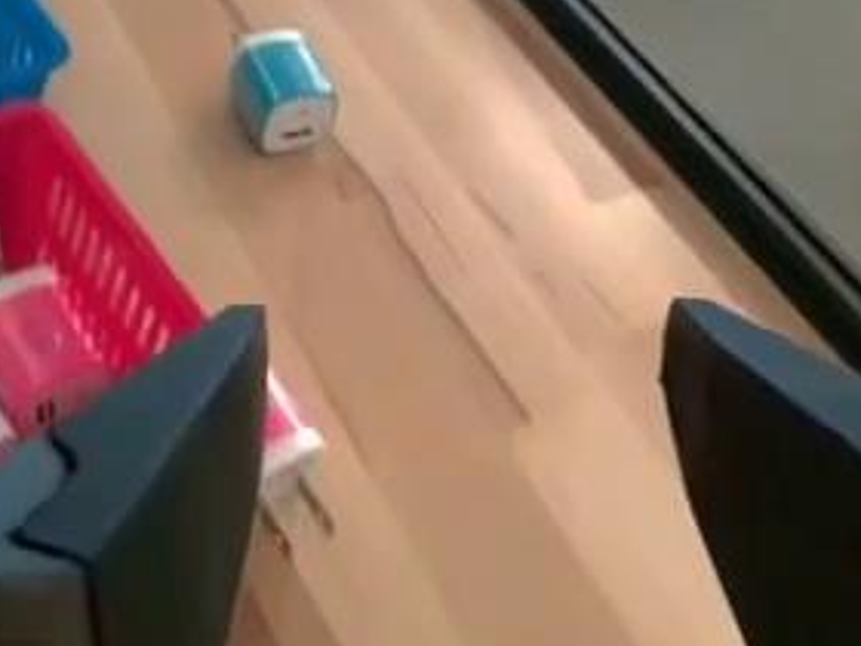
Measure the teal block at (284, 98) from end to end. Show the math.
Actual span ≈ 4.2 cm
Endpoints: (271, 33), (294, 147)
Apparent span = √((294 - 271)² + (147 - 33)²) = 116 px
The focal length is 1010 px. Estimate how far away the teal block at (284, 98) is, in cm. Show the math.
Depth = focal length · actual span / apparent span = 1010 · 4.2 / 116 = 36.6 cm
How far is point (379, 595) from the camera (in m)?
0.265
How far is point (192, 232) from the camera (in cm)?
33.3
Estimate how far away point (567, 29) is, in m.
0.455
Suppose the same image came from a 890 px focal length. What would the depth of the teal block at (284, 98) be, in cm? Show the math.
Depth = focal length · actual span / apparent span = 890 · 4.2 / 116 = 32.2 cm
